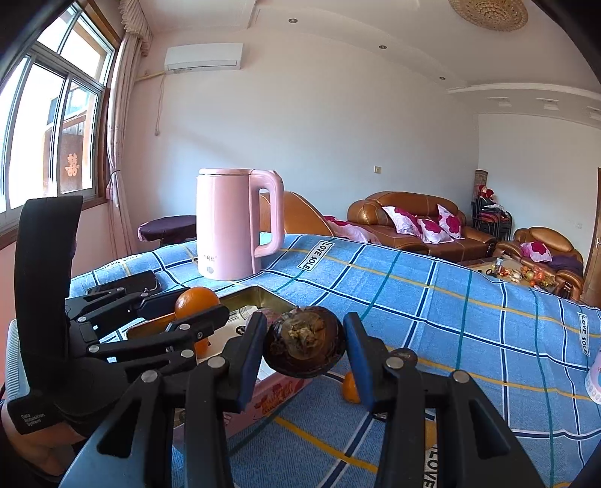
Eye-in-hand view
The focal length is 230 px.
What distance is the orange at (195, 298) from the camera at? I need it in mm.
About 164 millimeters from the camera.
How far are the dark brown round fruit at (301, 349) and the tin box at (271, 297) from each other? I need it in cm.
Around 21.7 centimeters.
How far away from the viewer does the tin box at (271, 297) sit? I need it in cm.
The camera is 31.1 centimeters from the tin box at (271, 297).
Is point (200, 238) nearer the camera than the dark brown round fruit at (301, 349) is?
no
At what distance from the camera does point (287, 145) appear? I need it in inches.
Around 86.9 inches.
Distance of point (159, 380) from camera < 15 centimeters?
yes
